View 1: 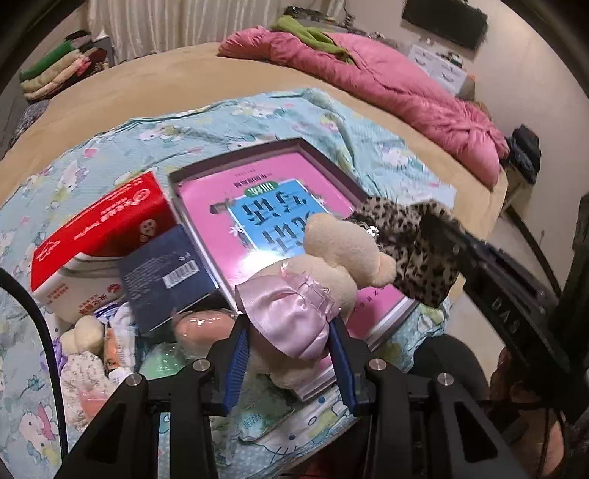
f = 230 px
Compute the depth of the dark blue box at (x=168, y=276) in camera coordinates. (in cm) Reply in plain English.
Roughly 16.3 cm.
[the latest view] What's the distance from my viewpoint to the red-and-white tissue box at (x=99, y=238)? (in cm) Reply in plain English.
Looks like 15.0 cm.
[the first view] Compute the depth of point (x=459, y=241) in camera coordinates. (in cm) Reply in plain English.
Around 12.4 cm.
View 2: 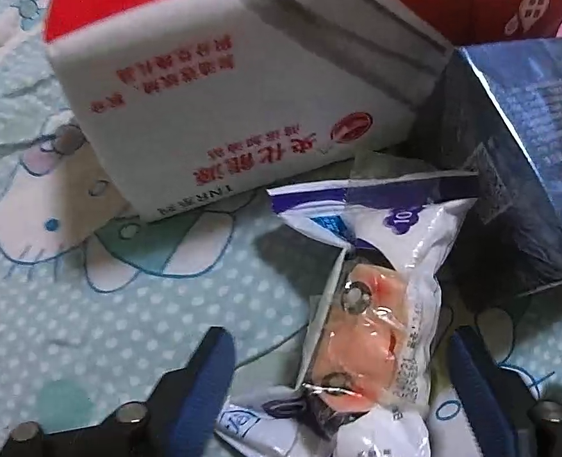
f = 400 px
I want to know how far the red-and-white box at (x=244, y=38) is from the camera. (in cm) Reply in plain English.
The red-and-white box at (x=244, y=38) sits about 8.6 cm away.
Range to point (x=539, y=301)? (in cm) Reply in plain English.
Around 13.5 cm.
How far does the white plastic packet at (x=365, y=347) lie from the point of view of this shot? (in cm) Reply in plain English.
Estimated at 9.3 cm.
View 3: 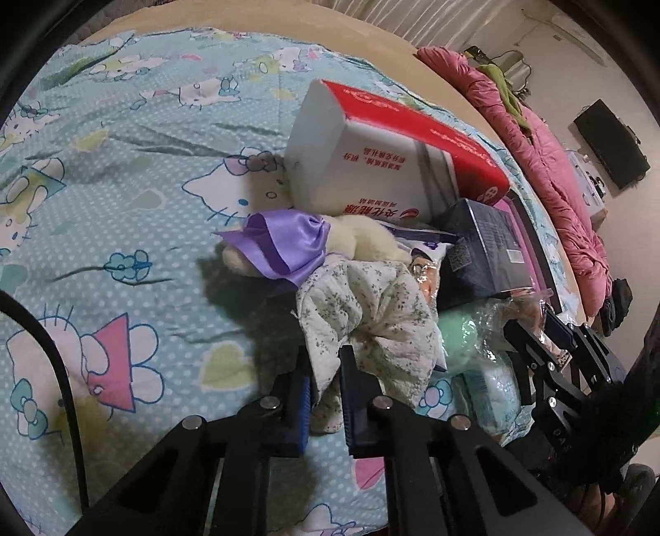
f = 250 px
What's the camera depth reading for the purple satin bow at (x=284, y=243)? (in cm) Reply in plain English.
10.6 cm, roughly.
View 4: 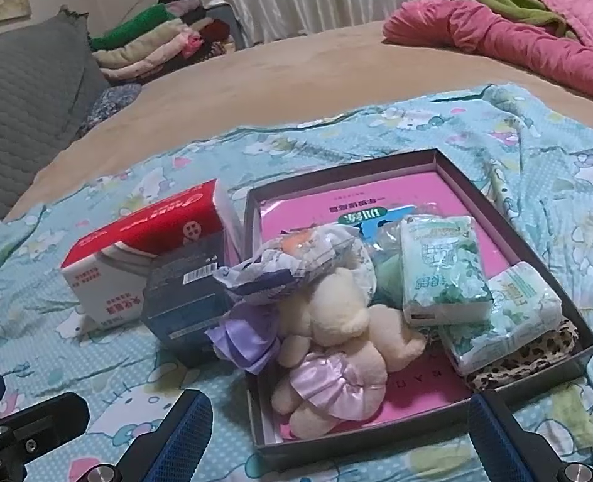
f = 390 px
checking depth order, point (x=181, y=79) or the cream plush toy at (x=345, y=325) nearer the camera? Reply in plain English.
The cream plush toy at (x=345, y=325), I think.
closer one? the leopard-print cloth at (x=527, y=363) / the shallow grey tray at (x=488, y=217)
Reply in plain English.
The leopard-print cloth, I think.
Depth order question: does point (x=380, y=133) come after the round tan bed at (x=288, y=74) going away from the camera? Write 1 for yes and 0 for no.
0
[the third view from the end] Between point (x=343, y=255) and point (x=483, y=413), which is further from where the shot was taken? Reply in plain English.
I'd go with point (x=343, y=255).
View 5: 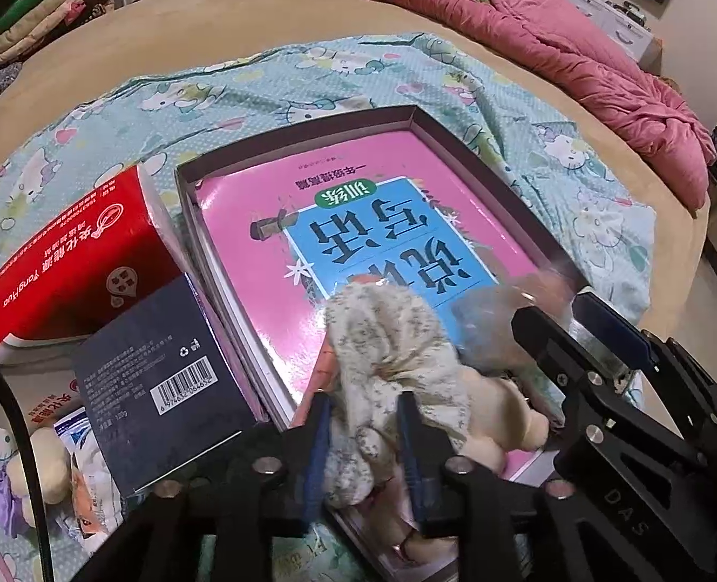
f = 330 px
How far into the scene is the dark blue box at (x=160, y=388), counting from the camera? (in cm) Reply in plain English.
The depth is 11.0 cm.
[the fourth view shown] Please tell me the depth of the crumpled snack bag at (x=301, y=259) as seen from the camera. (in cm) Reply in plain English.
That's 23.0 cm.
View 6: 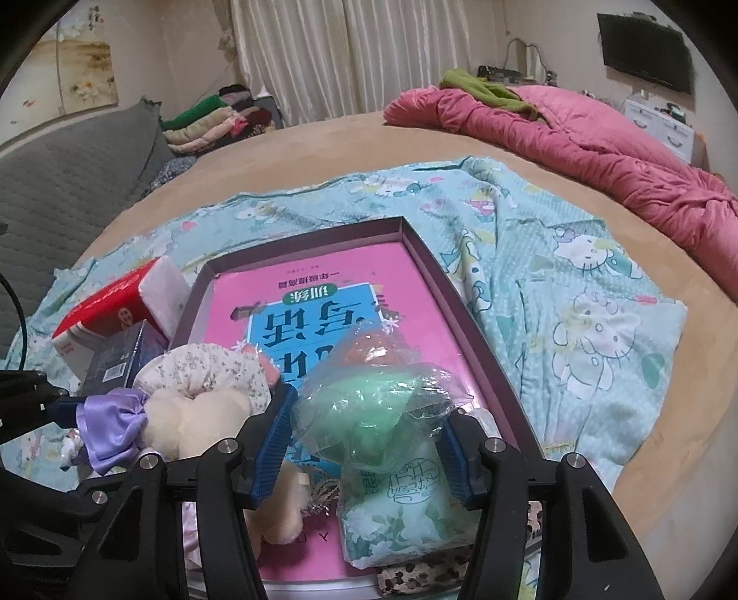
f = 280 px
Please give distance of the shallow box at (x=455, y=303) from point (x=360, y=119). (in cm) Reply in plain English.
That's roughly 136.0 cm.
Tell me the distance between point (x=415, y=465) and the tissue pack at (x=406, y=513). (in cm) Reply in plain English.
Around 2.2 cm.
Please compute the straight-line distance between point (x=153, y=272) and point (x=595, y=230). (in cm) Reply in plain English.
It's about 48.9 cm.
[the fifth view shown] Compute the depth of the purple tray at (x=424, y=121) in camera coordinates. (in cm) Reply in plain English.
Around 28.1 cm.
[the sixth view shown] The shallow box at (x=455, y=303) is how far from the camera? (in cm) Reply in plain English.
I'd say 19.9 cm.
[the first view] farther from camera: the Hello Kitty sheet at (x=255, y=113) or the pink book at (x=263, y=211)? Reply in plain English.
The Hello Kitty sheet sits farther back.
